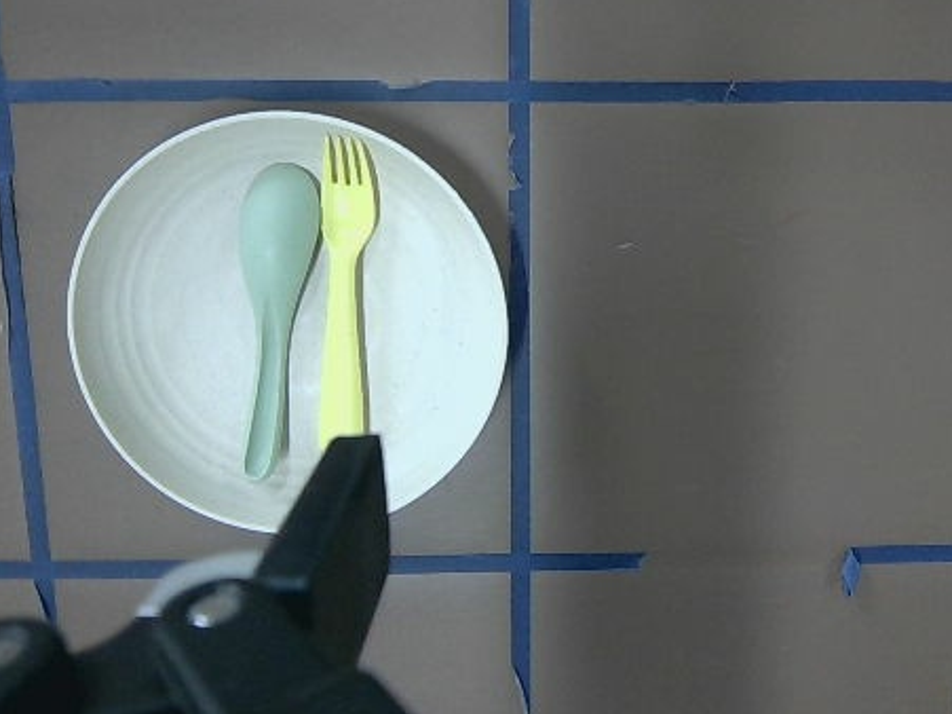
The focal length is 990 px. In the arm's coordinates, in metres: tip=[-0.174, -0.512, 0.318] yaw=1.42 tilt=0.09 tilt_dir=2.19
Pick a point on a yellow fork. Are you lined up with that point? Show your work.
Yellow fork: pixel (343, 290)
Where the gripper would land: (605, 209)
Gap right in the picture ~ -0.122 m
Gap up in the picture ~ -0.034 m
Picture right, in the arm's axes = (cos(yaw), sin(yaw)) = (cos(1.42), sin(1.42)) = (0.150, 0.989)
Picture up, in the arm's axes = (-sin(yaw), cos(yaw)) = (-0.989, 0.150)
Move = gap right * picture right + gap up * picture up = -0.122 * (0.150, 0.989) + (-0.034) * (-0.989, 0.150) = (0.015, -0.126) m
Target = tip + move = (-0.174, -0.512) + (0.015, -0.126) = (-0.159, -0.638) m
Length of the move = sqrt(0.015**2 + (-0.126)**2) = 0.127 m
Lined up (within 0.02 m)? 0.127 >= 0.02, so no
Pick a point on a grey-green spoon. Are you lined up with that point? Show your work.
Grey-green spoon: pixel (271, 311)
Where the gripper would land: (605, 209)
Gap right in the picture ~ -0.156 m
Gap up in the picture ~ -0.043 m
Picture right, in the arm's axes = (cos(yaw), sin(yaw)) = (cos(1.42), sin(1.42)) = (0.150, 0.989)
Picture up, in the arm's axes = (-sin(yaw), cos(yaw)) = (-0.989, 0.150)
Move = gap right * picture right + gap up * picture up = -0.156 * (0.150, 0.989) + (-0.043) * (-0.989, 0.150) = (0.019, -0.161) m
Target = tip + move = (-0.174, -0.512) + (0.019, -0.161) = (-0.155, -0.673) m
Length of the move = sqrt(0.019**2 + (-0.161)**2) = 0.162 m
Lined up (within 0.02 m)? 0.162 >= 0.02, so no
